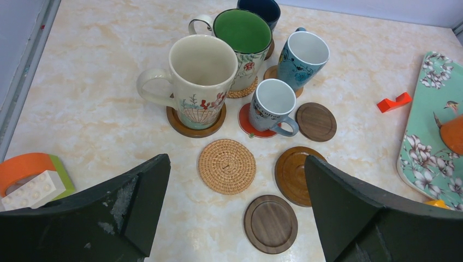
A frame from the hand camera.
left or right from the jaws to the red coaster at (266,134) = right
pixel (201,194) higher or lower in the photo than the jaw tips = lower
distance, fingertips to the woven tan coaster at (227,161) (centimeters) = 26.2
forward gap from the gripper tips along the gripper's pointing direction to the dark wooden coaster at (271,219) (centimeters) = 5.5
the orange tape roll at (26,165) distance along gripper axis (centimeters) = 7.9
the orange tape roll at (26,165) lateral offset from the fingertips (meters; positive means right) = -0.271
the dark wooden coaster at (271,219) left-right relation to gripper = right
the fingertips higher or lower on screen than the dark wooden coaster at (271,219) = higher
